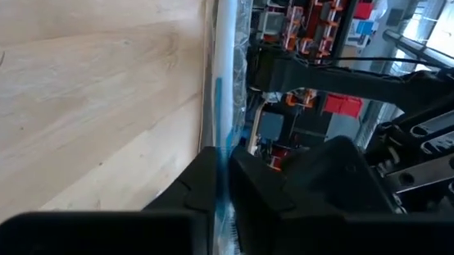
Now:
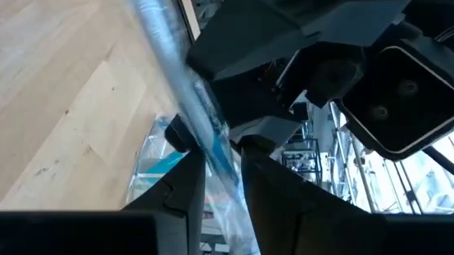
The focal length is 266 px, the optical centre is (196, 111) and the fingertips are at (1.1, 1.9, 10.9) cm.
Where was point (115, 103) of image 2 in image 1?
[136, 169]
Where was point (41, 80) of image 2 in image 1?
[98, 131]
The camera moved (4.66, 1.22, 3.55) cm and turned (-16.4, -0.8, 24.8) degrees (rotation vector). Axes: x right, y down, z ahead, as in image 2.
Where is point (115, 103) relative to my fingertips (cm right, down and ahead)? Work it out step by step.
Match in image 1: (136, 169)
Lens distortion: small
With the camera's turn undone = (136, 169) rotated by (16.4, 0.8, -24.8) degrees = (155, 112)
Parallax in x = 155 - 115 = 40 px
Pixels from centre = 155 - 196 = -41 px
Depth = (focal length * move right - pixels from centre * move ahead) / parallax = (266 * 4.66 - (-41) * 3.55) / 40 = (1239.56 - (-145.55)) / 40 = 1385.11 / 40 = 34.6 cm
Right of the camera = (x - centre x) * depth / focal length = (115 - 196) * 34.6 / 266 = -10.5 cm
Down from the camera = (y - centre y) * depth / focal length = (103 - 111) * 34.6 / 266 = -1.0 cm
Offset = (right, down, depth) - fingertips = (-10.5, -1.0, 34.6) - (1.1, 1.9, 10.9) = (-11.6, -2.9, 23.7) cm
Between the fingers? no
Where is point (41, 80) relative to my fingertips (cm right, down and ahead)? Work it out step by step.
Match in image 1: (98, 131)
Lens distortion: small
With the camera's turn undone = (98, 131) rotated by (16.4, 0.8, -24.8) degrees = (103, 95)
Parallax in x = 103 - 41 = 62 px
Pixels from centre = 103 - 196 = -93 px
Depth = (focal length * move right - pixels from centre * move ahead) / parallax = (266 * 4.66 - (-93) * 3.55) / 62 = (1239.56 - (-330.15)) / 62 = 1569.71 / 62 = 25.3 cm
Right of the camera ≈ -14.9 cm
Down from the camera ≈ -3.0 cm
Offset = (right, down, depth) - fingertips = (-14.9, -3.0, 25.3) - (1.1, 1.9, 10.9) = (-16.0, -4.9, 14.4) cm
Between the fingers? no
